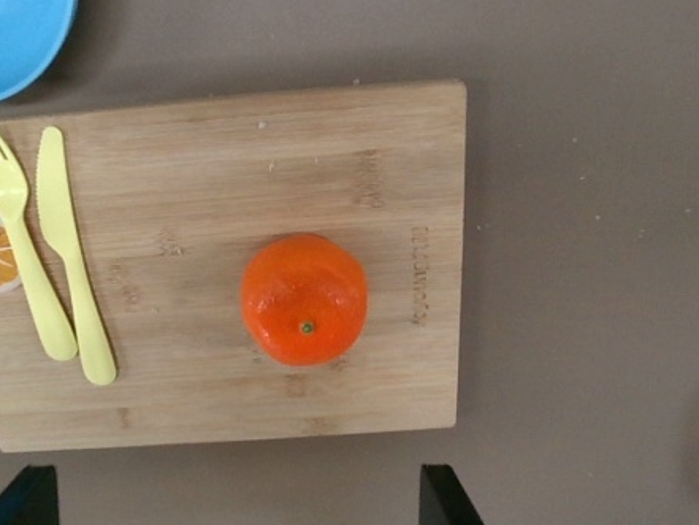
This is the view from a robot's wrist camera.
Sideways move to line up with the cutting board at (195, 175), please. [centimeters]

left: 3.9

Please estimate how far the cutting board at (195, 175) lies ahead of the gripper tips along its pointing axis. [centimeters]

20.5

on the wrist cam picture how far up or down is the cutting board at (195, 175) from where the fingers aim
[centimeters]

up: 8.6

